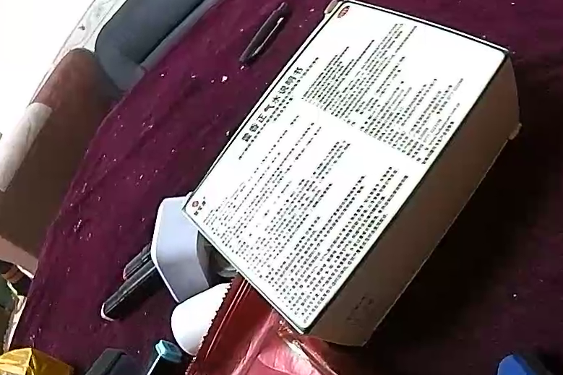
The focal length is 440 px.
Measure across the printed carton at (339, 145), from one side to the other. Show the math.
True size ≈ 8.1 cm
Opposite edges: (265, 92), (451, 225)
Apparent size = √((451 − 265)² + (225 − 92)²) = 229 px
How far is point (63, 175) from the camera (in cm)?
150.6
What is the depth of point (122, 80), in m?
1.62
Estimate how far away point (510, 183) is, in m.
0.14
